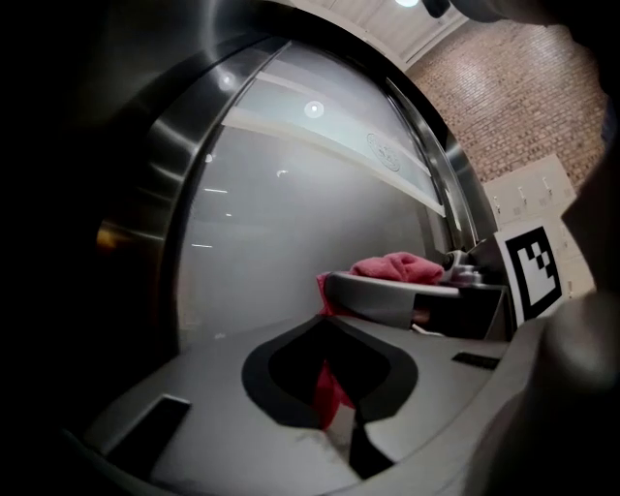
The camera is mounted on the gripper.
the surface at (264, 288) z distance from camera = 17.2 centimeters.
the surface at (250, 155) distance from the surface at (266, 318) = 23.6 centimeters.
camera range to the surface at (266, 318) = 16.7 centimeters.
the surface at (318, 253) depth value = 21.6 centimeters.
